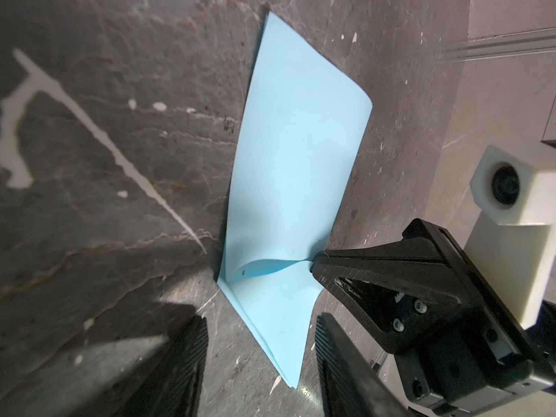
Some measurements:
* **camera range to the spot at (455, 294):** 13 centimeters
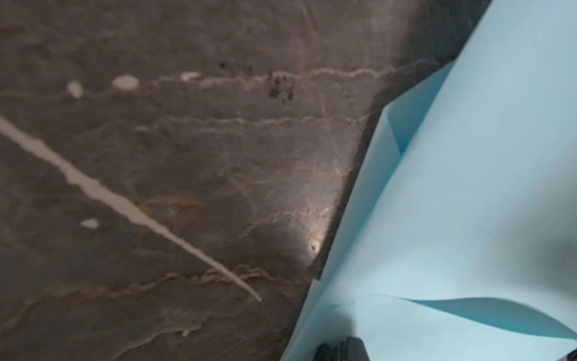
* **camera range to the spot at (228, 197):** 7 centimeters
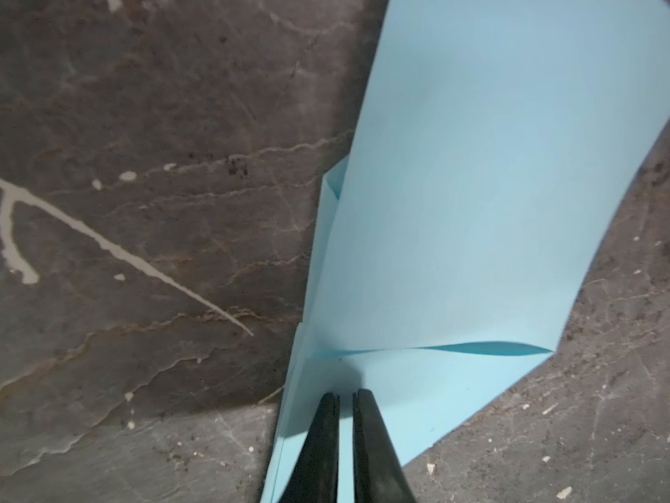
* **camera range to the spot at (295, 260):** 9 centimeters
